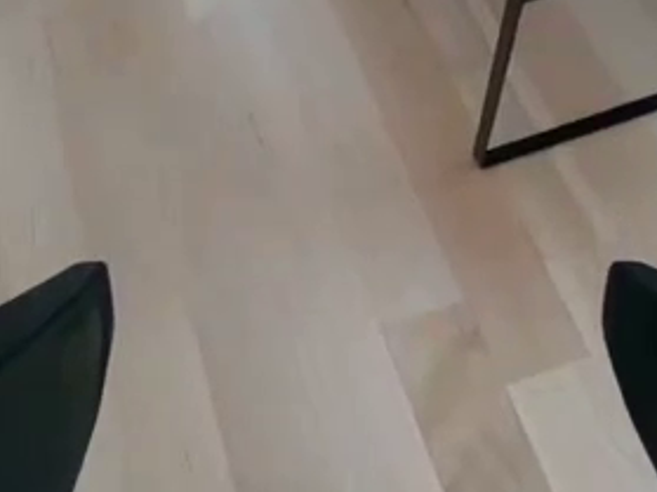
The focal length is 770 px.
the point at (125,486) distance from viewpoint	37.6 centimetres.
spatial distance the point at (432,448) to the point at (140,57)	29.8 centimetres.
the point at (413,48) ↔ the point at (125,486) distance	30.3 centimetres.
the point at (469,97) z-depth	46.4 centimetres.
the point at (140,57) depth from viewpoint	48.7 centimetres.
3D distance between the point at (469,97) and the point at (81,302)	40.2 centimetres.
the point at (413,48) observed depth	48.1 centimetres.
